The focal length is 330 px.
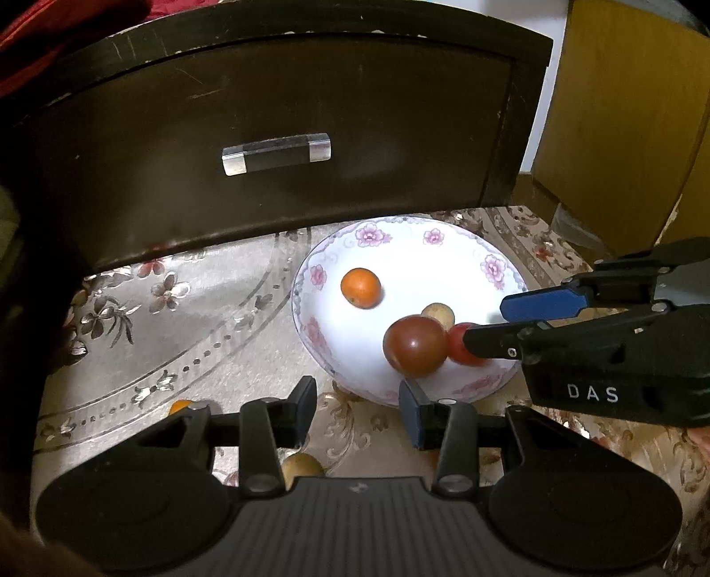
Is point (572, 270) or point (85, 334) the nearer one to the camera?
point (85, 334)

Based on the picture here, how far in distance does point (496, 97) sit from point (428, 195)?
13.1 centimetres

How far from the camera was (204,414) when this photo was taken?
86mm

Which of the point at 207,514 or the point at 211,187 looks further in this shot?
the point at 211,187

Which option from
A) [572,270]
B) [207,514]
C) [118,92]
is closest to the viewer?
[207,514]

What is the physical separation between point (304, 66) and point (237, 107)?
0.061 meters

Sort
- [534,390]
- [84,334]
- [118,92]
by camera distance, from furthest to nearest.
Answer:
[84,334] → [118,92] → [534,390]

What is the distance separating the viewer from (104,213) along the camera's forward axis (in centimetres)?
23.5

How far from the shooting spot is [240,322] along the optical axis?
0.254 m

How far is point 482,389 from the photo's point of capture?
0.624 feet

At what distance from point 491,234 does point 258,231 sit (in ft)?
0.808

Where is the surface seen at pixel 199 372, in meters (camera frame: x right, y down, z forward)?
(-0.117, 0.048, 0.223)

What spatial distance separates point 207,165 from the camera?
0.244 m

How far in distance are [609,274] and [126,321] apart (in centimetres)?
36.1

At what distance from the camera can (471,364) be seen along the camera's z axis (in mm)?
217

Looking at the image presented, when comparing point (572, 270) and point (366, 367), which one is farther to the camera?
point (572, 270)

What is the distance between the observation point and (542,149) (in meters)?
0.749

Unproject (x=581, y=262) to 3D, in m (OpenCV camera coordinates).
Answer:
(0.258, -0.052, 0.312)

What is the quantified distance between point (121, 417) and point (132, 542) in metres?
0.211

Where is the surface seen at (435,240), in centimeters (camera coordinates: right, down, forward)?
(7.1, -6.1, 29.0)

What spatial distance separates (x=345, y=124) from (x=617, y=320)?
0.251m

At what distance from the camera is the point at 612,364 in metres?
0.088

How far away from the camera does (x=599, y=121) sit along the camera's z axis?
52.8 centimetres
